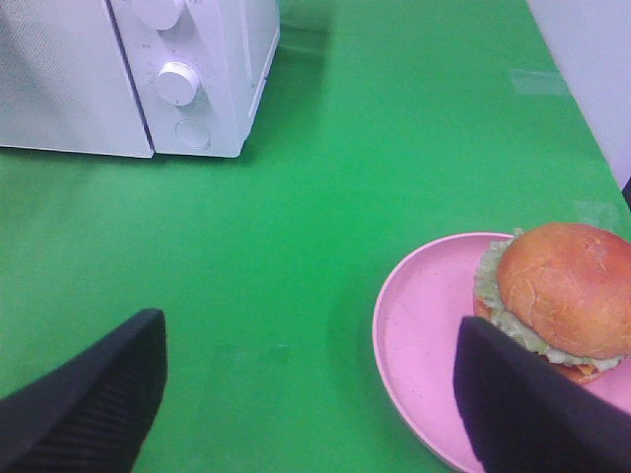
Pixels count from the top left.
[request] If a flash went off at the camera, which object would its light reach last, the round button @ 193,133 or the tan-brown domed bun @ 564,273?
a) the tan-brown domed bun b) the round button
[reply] b
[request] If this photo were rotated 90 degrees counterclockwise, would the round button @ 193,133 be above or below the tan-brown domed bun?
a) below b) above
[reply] a
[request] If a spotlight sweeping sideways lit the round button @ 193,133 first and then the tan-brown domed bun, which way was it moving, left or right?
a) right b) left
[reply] a
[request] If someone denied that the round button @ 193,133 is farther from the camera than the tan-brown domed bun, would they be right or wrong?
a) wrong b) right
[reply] a
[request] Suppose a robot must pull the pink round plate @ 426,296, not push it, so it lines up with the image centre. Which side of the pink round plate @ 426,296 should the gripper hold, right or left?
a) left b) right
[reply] a
